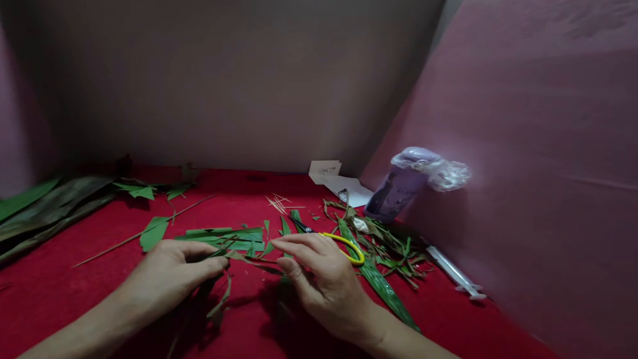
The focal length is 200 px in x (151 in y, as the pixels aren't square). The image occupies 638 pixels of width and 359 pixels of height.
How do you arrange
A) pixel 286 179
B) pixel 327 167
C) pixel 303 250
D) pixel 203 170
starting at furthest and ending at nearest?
1. pixel 327 167
2. pixel 286 179
3. pixel 203 170
4. pixel 303 250

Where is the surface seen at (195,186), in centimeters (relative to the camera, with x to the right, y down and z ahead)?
(-29.5, 2.4, 43.2)

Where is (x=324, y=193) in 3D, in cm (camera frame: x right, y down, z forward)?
(1.1, 4.8, 56.1)

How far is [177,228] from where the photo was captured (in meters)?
0.322

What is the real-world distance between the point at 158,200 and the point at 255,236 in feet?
0.775

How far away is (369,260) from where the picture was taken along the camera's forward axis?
390mm

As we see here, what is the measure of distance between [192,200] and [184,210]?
44 millimetres

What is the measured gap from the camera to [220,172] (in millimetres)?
523

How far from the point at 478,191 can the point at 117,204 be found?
0.666 metres

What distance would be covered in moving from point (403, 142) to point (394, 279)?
0.380 m

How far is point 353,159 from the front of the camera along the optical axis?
692mm

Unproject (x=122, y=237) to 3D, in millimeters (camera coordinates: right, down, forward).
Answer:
(-313, 127, 268)

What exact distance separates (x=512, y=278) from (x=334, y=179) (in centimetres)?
40.6

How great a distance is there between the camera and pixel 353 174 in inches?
28.09

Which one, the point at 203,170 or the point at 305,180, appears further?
the point at 305,180

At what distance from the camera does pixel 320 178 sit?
655 millimetres

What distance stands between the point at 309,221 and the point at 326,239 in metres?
0.172

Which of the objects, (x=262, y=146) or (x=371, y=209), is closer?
(x=371, y=209)

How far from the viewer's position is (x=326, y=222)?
0.461 metres

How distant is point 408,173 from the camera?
0.431 meters

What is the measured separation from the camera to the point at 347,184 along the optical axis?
2.071 feet

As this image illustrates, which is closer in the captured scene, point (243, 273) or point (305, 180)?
point (243, 273)

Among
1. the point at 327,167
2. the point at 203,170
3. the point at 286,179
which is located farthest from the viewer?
the point at 327,167
